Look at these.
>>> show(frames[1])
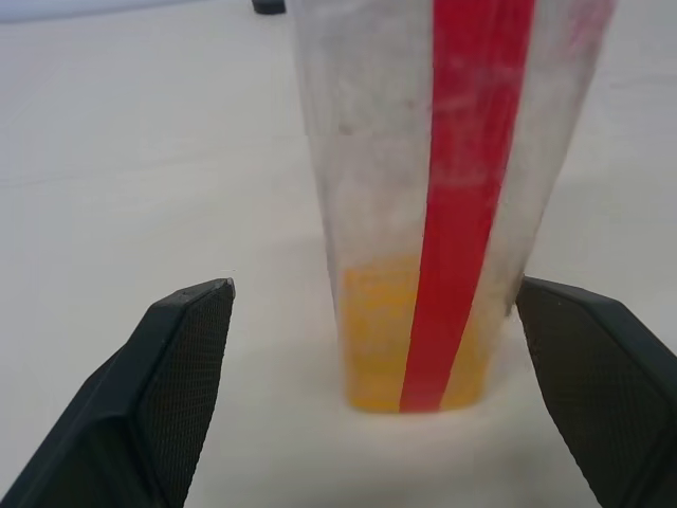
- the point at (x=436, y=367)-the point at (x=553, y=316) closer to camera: The point at (x=553, y=316)
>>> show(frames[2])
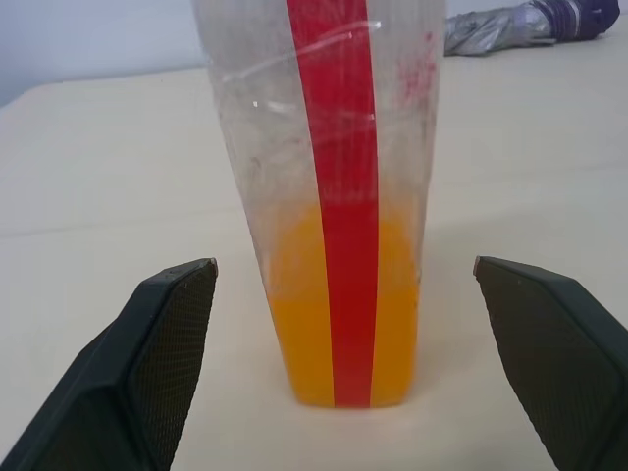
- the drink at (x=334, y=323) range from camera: 4.2in
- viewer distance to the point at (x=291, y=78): 3.1in
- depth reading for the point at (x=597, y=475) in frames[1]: 2.8in
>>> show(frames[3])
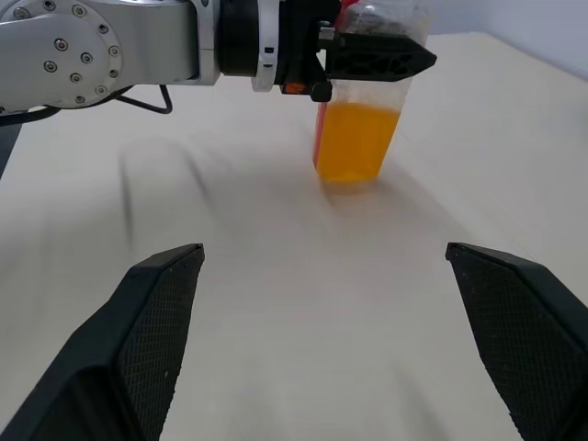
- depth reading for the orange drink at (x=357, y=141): 11.6in
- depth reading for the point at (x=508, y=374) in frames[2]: 3.4in
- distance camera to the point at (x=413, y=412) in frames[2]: 4.9in
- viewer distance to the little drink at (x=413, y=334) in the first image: 3.8in
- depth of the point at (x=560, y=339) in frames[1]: 3.2in
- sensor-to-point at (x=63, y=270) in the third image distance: 9.5in
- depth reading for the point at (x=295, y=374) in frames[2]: 4.8in
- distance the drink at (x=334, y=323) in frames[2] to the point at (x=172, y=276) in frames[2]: 1.8in
